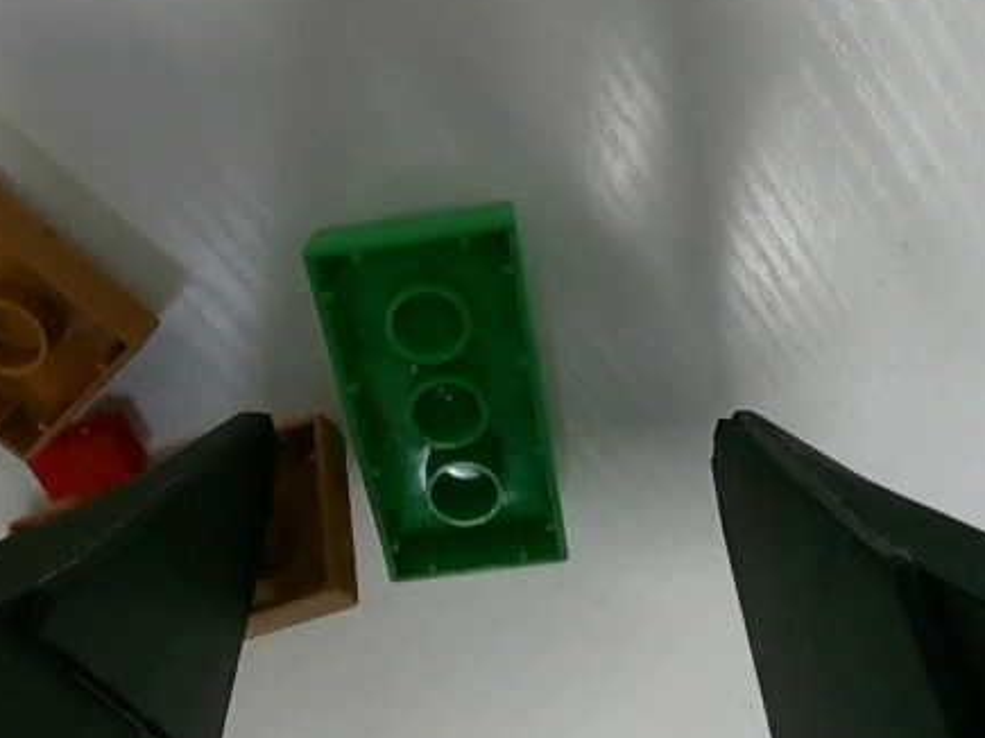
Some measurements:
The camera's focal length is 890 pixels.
The green brick near column 440, row 395 is located 1.1 centimeters from the end effector's fingertips.
